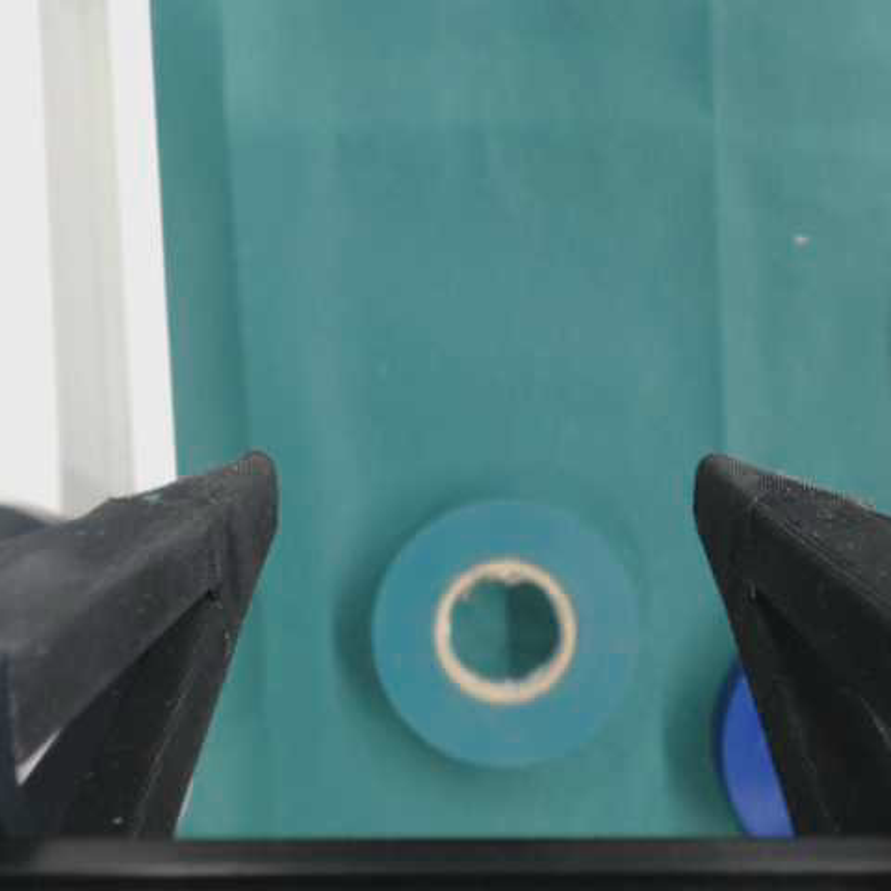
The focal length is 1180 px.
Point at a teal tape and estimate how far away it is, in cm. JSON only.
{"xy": [476, 728], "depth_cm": 31.0}
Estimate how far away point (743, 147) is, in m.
0.344
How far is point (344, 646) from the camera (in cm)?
33.0
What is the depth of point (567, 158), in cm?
34.3
